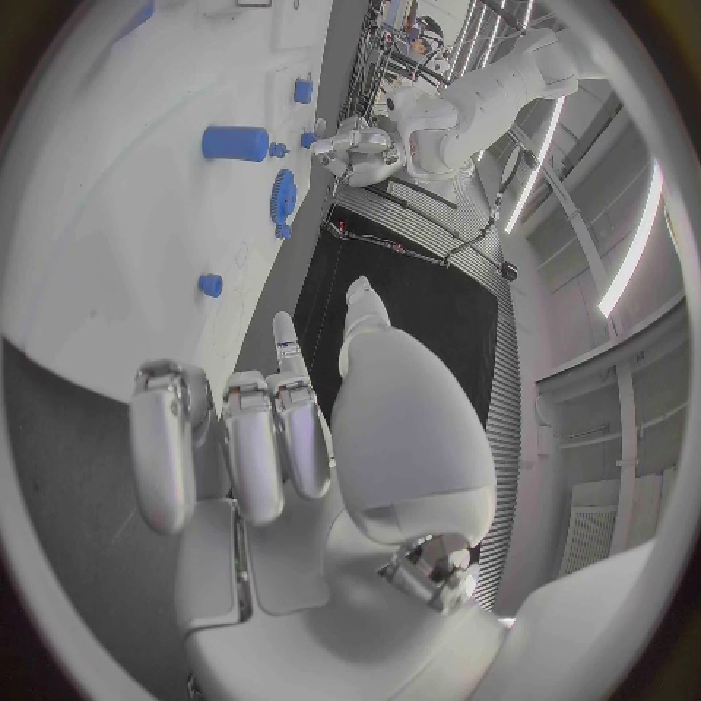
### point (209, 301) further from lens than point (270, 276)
No.

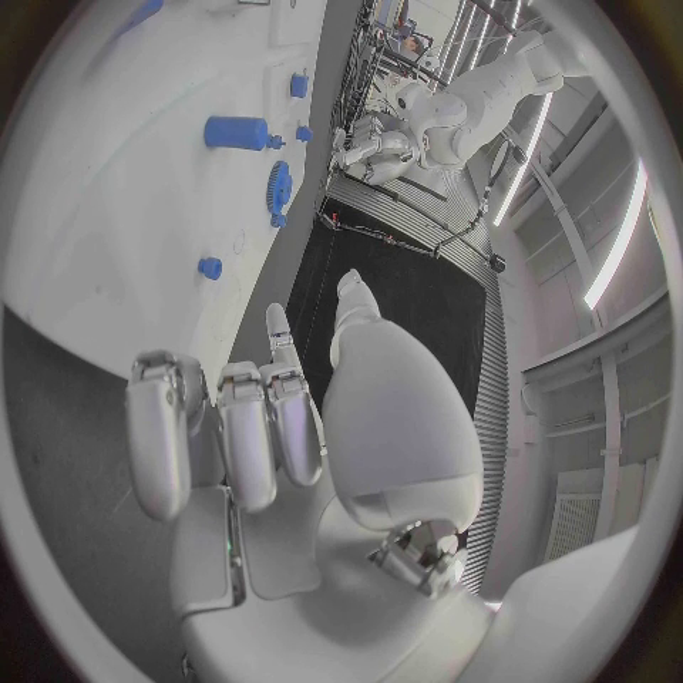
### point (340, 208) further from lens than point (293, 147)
Yes.

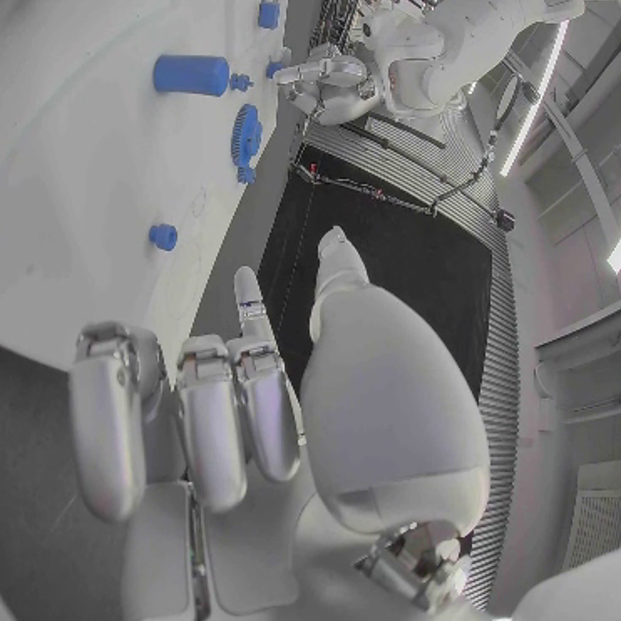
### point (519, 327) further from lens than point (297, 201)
Yes.

